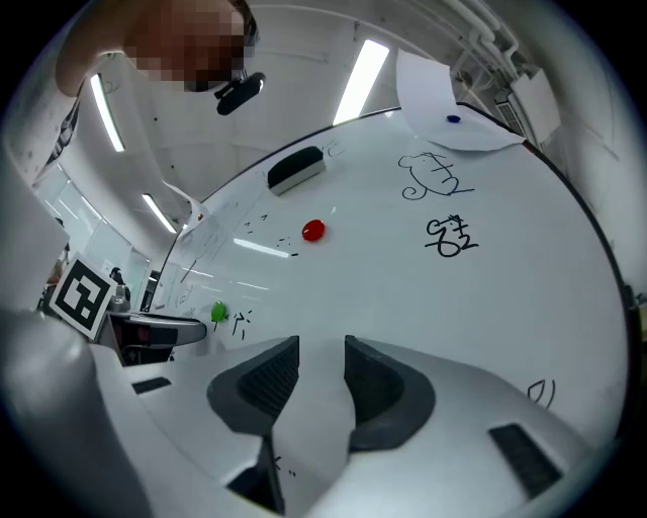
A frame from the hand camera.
What distance separates pixel [287, 335] from the red magnet located at [313, 230]?
(A) 0.40 m
(B) 0.22 m
(C) 0.12 m
(D) 0.06 m
(C) 0.12 m
What's the distance from my viewpoint to the red magnet located at [313, 230]?
(A) 0.05 m
(B) 0.12 m
(C) 0.08 m
(D) 0.18 m
(D) 0.18 m
distance from camera to pixel [200, 338]?
(A) 0.69 m
(B) 0.33 m
(C) 0.16 m
(D) 1.43 m
(C) 0.16 m
what is distance of pixel [255, 293] to the camera
(A) 0.11 m
(B) 0.18 m
(B) 0.18 m
